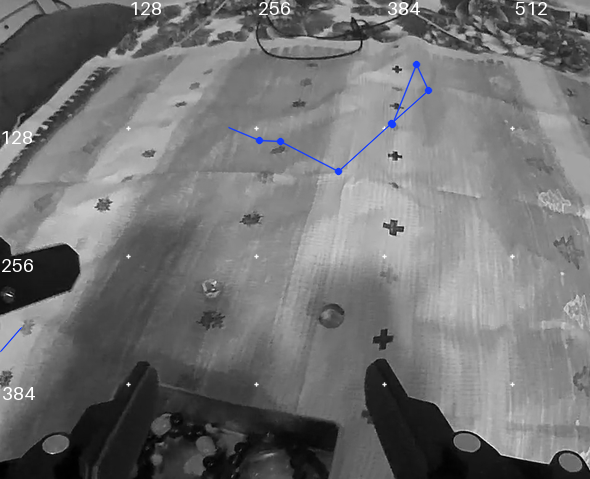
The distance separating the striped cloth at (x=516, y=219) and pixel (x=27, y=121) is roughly thirty-four inches.
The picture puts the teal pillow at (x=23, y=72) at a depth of twenty-five inches.
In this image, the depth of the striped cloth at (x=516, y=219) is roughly thirteen inches.
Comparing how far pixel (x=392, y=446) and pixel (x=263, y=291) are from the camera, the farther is pixel (x=263, y=291).
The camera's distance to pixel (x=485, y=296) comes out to eleven inches.
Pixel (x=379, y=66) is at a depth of twenty-two inches.
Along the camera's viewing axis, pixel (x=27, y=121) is twenty-five inches out.
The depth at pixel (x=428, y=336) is eleven inches.
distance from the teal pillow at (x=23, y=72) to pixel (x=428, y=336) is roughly thirty-seven inches
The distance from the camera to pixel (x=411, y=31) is twenty-six inches.
